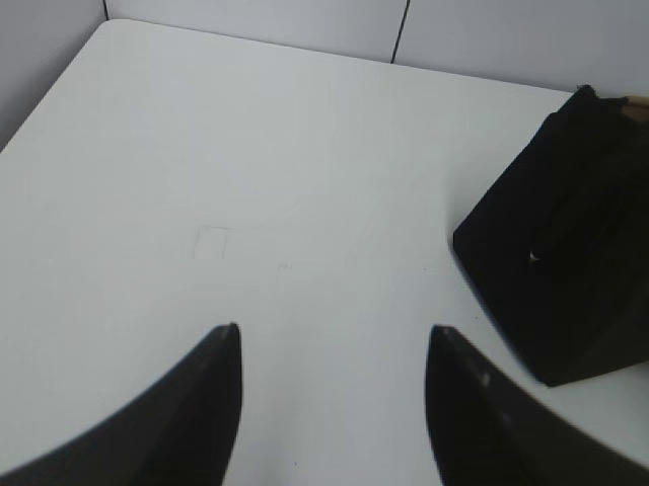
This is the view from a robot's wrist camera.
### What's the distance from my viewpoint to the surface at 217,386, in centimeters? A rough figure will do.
10 centimeters

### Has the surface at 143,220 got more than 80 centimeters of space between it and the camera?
no

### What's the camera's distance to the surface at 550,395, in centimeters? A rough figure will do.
38 centimeters

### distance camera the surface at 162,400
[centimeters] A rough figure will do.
8 centimeters

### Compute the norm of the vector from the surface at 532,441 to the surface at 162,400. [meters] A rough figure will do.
0.06 meters

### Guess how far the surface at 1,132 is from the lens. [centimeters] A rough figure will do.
53 centimeters

